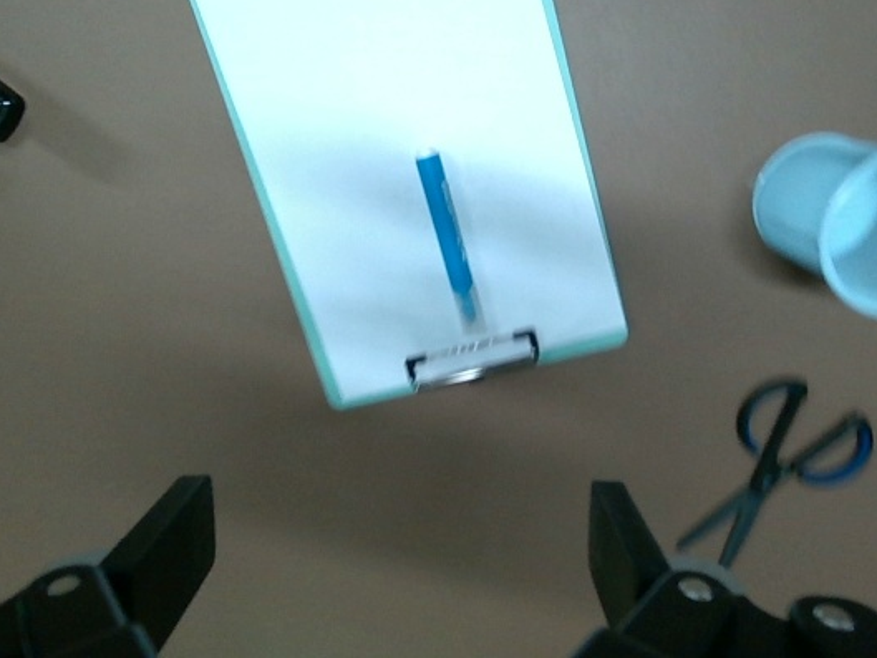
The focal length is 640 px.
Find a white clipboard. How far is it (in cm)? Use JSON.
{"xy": [365, 63], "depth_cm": 41.3}
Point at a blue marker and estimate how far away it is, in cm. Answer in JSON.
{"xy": [446, 234], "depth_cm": 42.5}
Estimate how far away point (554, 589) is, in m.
0.503
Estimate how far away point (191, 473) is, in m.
0.498
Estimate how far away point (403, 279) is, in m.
0.447
